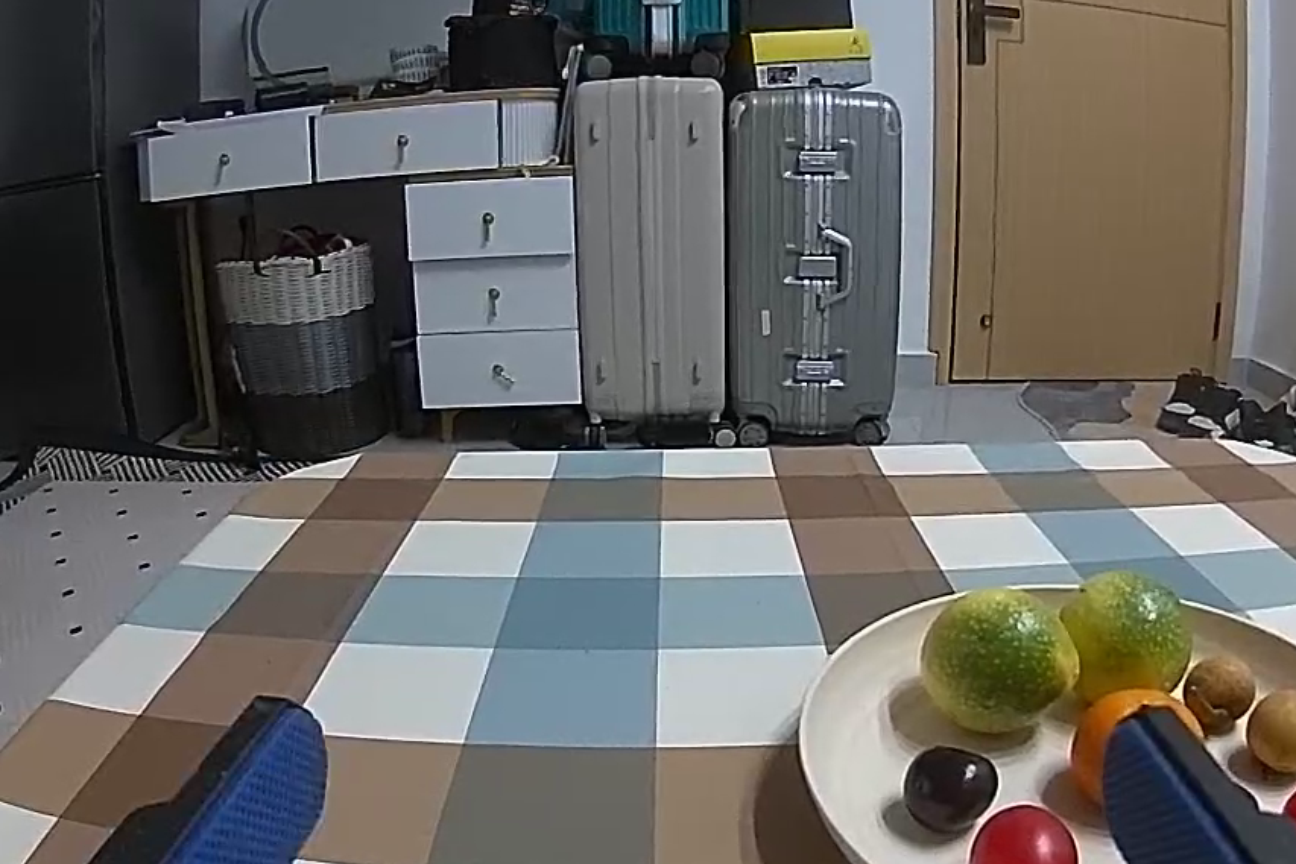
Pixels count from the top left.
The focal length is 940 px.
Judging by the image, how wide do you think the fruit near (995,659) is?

I'd put it at 52 mm.

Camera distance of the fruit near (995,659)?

307 mm or so.

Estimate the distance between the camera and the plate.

Close to 335 mm.

